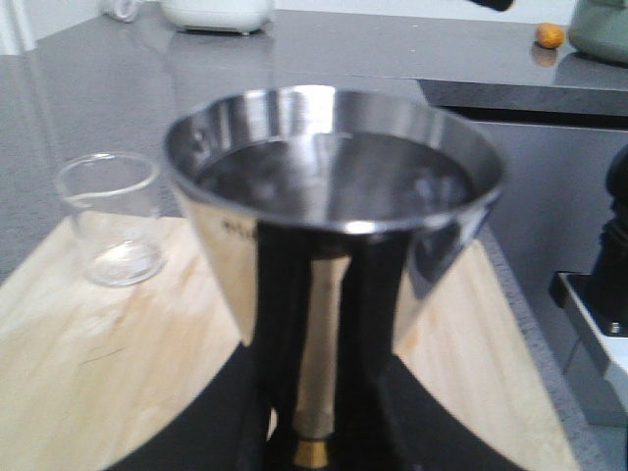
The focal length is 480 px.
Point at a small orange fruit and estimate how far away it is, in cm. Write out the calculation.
Pixel: (550, 34)
Edge pixels: (550, 23), (550, 48)
Size in the image = 48 - 23 = 25 px
Actual size ≈ 5.2 cm
Distance from the camera = focal length * actual size / size in the image = 480 * 5.2 / 25 = 99.8 cm
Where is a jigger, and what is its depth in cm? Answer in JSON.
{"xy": [332, 201], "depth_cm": 10.0}
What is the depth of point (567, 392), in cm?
23.4
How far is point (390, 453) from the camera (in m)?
0.065
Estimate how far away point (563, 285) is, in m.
0.453
